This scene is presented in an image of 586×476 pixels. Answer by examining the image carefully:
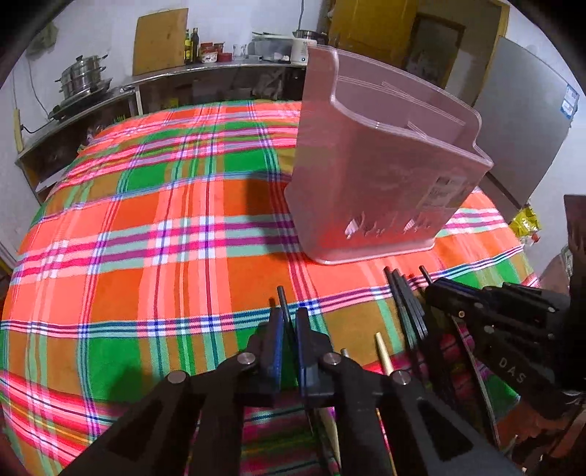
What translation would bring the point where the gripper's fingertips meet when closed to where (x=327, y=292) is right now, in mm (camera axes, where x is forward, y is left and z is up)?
(24, -26, 9)

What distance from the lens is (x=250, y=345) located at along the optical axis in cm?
9.2

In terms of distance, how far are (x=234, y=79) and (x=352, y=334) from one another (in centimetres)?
159.6

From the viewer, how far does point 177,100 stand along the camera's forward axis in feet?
3.300

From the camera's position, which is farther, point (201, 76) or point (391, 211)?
point (201, 76)

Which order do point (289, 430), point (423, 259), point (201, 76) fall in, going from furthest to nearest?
point (201, 76), point (423, 259), point (289, 430)

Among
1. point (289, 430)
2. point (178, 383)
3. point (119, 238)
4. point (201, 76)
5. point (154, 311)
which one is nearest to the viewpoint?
point (178, 383)

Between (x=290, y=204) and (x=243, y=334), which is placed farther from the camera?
(x=290, y=204)

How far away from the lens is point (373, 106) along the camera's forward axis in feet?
0.373

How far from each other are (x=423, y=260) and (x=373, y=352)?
10.7 centimetres

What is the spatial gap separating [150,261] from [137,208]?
6.7 centimetres

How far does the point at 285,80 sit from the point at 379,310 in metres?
1.718

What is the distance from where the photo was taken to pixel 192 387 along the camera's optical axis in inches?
2.56

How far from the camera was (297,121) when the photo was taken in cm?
31.5

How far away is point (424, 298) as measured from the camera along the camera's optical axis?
161 millimetres

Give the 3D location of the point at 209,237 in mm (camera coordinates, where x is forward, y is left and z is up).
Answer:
(164, 62, 14)

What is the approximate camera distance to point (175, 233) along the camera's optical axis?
16.1 centimetres

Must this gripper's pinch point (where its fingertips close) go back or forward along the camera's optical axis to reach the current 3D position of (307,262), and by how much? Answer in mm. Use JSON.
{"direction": "forward", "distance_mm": 37}

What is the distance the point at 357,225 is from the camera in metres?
0.148

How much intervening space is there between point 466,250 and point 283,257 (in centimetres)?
21.5

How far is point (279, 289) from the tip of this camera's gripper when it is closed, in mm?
23

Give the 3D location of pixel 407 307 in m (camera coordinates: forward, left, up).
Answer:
(0.154, -0.091, -0.040)

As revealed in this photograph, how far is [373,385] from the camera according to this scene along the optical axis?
67 mm

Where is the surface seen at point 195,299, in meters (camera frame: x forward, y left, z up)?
(0.135, 0.062, -0.028)

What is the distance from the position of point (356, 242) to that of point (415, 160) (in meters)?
0.077

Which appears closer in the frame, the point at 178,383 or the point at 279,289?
the point at 178,383

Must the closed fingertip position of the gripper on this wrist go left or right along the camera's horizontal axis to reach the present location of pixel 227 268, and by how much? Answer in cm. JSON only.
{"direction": "left", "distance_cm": 4.3}
